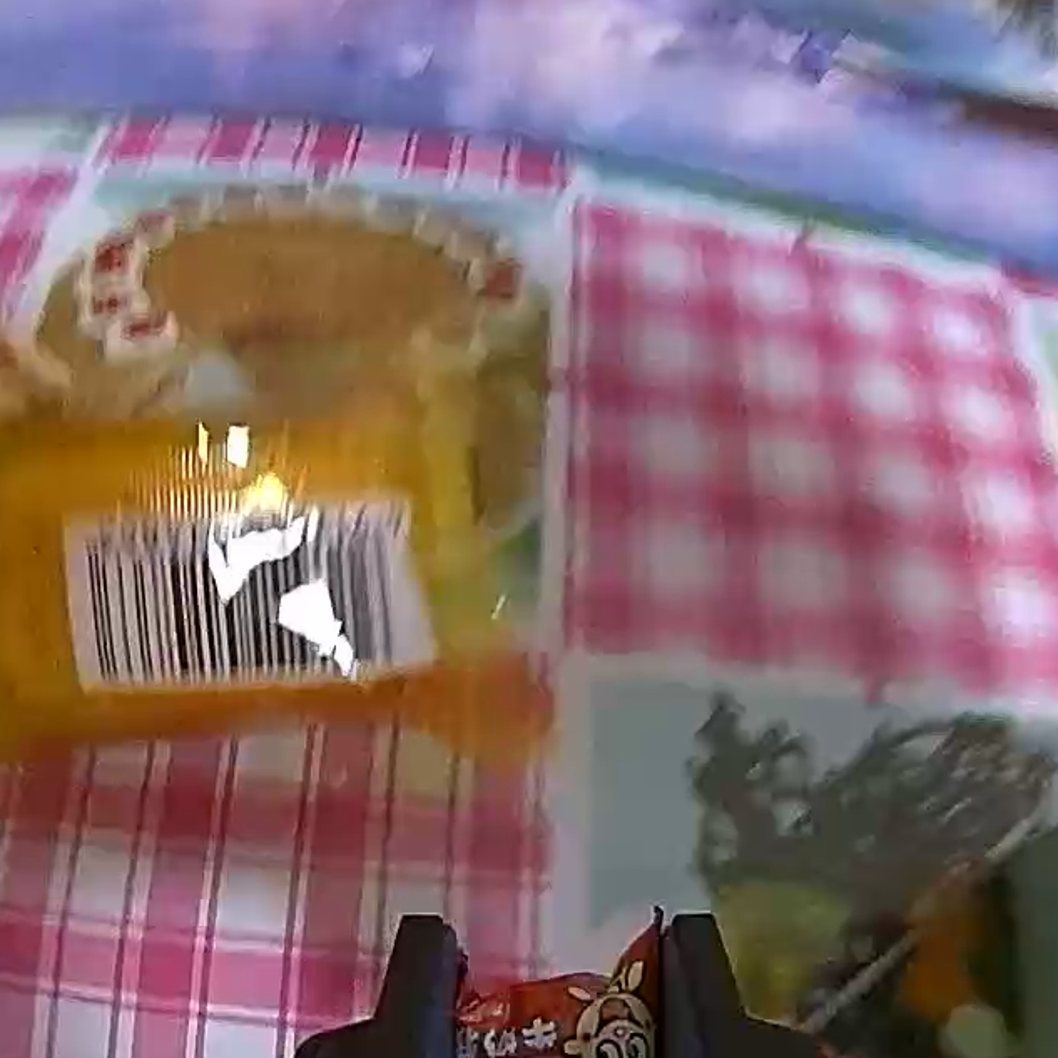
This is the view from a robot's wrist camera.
[INFO] the barcode located at <303, 595> actual length: 1.9 inches.
[INFO] the barcode located at <303, 595> est. width: 0.9 inches.
[INFO] 3D distance between the patterned cloth located at <804, 437> and the barcode located at <303, 595>: 4.9 inches.
